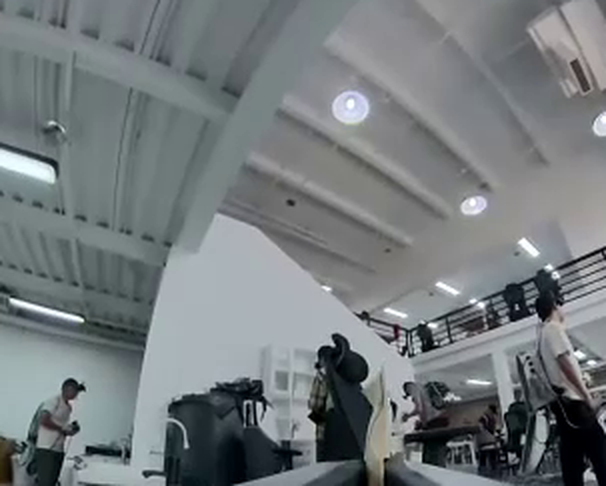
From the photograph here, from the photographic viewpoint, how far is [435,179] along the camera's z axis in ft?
19.798

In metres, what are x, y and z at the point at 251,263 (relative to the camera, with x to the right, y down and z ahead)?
(-0.656, 0.242, 3.895)

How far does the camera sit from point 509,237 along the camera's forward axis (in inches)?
216.86

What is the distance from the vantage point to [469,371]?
5274mm

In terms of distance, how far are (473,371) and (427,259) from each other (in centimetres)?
301.9

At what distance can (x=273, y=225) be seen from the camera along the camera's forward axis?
731.7 centimetres

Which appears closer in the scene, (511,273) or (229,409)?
(229,409)

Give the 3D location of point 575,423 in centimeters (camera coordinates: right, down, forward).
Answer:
(154.1, 98.4, 107.4)

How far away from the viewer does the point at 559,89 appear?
3.803 metres

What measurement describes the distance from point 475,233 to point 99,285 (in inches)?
280.96

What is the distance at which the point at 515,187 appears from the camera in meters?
5.620

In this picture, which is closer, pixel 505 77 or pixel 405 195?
pixel 505 77

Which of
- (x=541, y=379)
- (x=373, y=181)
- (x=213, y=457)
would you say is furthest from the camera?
(x=373, y=181)

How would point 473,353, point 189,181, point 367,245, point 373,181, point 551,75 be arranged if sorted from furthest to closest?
1. point 367,245
2. point 373,181
3. point 473,353
4. point 551,75
5. point 189,181

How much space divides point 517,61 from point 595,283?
3.853 metres

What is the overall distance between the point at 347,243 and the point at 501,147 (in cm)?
419.8

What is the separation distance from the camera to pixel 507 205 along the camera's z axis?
570.9 cm

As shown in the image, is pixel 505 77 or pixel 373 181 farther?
pixel 373 181

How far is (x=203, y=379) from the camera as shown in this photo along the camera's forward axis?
2.563 meters

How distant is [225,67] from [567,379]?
274.1cm

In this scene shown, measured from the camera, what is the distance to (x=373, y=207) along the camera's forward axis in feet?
22.726

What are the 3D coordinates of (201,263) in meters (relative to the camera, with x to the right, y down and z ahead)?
(-0.967, 0.168, 2.917)

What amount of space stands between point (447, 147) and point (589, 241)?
3187 millimetres
